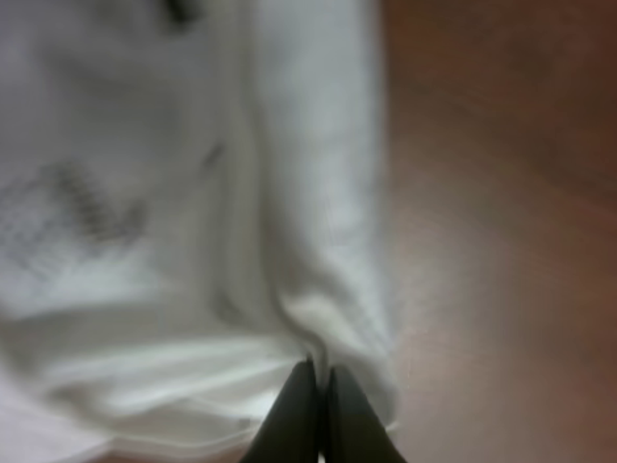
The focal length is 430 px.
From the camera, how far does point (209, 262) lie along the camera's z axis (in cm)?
13.8

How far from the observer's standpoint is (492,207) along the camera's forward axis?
0.146 metres

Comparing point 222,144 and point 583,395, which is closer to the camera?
point 222,144

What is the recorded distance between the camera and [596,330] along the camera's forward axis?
7.24 inches

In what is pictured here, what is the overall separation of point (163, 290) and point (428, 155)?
0.313 ft

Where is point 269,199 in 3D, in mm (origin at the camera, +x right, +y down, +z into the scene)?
(-12, -10, 132)

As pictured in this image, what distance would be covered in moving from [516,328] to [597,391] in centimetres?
7.3

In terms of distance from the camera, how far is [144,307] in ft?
0.463

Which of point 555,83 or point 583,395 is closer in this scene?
point 555,83

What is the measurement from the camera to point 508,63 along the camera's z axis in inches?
4.87

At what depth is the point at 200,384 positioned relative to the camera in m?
0.160

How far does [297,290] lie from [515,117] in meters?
0.090

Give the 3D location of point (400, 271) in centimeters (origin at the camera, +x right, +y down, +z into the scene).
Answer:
(3.3, 1.5, 15.4)

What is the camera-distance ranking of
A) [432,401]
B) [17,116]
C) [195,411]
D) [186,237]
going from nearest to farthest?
[17,116]
[186,237]
[195,411]
[432,401]

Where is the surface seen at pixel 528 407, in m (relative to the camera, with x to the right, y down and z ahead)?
(0.107, 0.085, 0.203)

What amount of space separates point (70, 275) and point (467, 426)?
18.5cm

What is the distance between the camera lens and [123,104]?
114 mm

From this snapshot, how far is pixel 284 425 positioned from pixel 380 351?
113mm

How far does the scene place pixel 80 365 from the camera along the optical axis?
5.83 inches

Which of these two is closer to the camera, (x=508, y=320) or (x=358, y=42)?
(x=358, y=42)

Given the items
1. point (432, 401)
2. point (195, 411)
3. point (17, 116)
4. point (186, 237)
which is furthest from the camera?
point (432, 401)

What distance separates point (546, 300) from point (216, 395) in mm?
137

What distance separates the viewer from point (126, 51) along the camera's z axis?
0.109m
